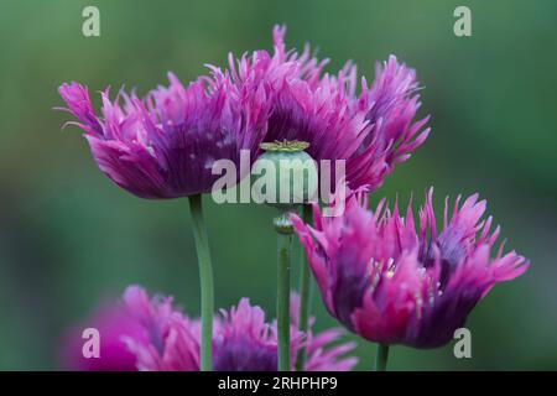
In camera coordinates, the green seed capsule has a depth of 61.4 cm.
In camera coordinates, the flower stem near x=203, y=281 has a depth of 64.8 cm.
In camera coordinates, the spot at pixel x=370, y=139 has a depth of 66.0 cm.
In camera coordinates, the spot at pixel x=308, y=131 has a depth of 64.9 cm.
